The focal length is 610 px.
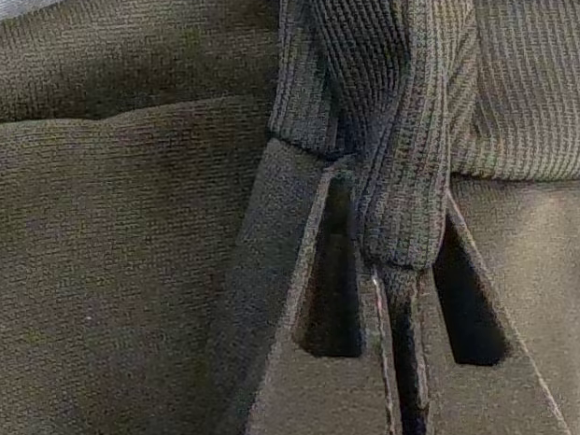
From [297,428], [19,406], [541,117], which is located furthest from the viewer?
[541,117]

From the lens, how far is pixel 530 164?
0.444 ft

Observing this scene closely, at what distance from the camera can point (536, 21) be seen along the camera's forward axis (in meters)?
0.142

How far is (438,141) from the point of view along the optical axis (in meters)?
0.093

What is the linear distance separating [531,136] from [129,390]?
99 mm

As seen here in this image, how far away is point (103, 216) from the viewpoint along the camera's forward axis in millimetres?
103

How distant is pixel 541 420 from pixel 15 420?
75mm

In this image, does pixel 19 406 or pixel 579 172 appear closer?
pixel 19 406

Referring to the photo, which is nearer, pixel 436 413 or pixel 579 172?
pixel 436 413

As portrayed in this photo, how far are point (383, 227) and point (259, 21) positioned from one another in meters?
0.055

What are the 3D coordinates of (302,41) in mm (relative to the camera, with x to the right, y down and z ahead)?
(2, -32, 109)

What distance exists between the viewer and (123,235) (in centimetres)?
10.4

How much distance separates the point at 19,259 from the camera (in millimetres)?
96

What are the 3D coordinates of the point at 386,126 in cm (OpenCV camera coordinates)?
(1.5, -1.4, 9.3)

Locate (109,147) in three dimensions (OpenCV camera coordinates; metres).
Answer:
(-0.030, -0.012, 0.105)

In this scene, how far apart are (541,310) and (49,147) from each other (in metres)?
0.107

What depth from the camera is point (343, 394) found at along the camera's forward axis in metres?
0.074

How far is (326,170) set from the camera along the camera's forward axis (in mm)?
109

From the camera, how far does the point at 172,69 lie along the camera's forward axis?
0.384 feet

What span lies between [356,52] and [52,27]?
5.4 centimetres

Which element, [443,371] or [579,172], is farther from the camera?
[579,172]

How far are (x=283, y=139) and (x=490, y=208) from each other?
5.2 centimetres

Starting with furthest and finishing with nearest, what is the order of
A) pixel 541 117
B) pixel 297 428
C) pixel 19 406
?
1. pixel 541 117
2. pixel 19 406
3. pixel 297 428
